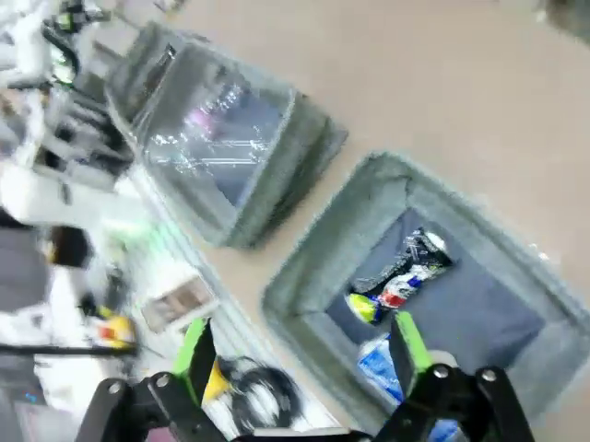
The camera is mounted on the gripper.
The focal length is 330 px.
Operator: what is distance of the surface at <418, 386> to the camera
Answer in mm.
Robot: 92 millimetres
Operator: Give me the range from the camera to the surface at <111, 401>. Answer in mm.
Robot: 80 millimetres
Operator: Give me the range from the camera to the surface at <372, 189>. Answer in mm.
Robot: 362 millimetres
